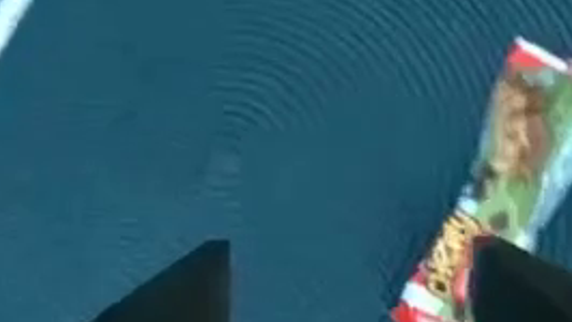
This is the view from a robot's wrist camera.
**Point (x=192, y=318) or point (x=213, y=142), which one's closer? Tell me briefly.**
Going with point (x=192, y=318).

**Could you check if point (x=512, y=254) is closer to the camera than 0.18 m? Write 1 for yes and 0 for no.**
1

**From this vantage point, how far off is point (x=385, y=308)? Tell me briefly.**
0.270 m or so.

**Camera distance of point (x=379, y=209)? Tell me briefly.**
0.283 m or so.

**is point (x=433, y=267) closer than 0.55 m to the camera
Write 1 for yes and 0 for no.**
1

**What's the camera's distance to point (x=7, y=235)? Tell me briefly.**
0.283 m, roughly.

